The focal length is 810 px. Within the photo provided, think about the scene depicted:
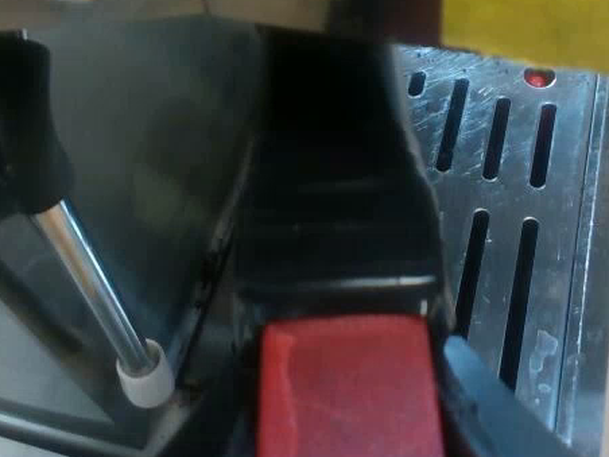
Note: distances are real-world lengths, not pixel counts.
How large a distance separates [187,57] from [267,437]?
0.528 ft

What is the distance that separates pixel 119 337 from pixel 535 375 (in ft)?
0.39

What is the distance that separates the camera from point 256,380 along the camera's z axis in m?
0.10

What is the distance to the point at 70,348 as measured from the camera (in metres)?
0.20

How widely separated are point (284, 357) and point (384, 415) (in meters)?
0.01

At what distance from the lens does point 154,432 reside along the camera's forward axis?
0.24m

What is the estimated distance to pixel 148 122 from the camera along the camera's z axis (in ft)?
0.71

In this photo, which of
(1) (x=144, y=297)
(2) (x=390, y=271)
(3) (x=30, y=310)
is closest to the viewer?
(2) (x=390, y=271)

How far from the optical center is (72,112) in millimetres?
176

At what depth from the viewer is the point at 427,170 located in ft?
0.92

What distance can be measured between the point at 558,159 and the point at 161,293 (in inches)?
5.54

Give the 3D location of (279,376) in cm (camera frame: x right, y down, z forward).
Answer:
(-0.3, 1.8, 9.9)

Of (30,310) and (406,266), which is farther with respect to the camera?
(30,310)

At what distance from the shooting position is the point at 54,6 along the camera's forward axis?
0.292 ft

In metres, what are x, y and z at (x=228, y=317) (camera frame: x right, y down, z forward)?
(-0.024, 0.028, 0.257)

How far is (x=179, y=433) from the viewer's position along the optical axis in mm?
91

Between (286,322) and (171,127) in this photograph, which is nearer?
(286,322)
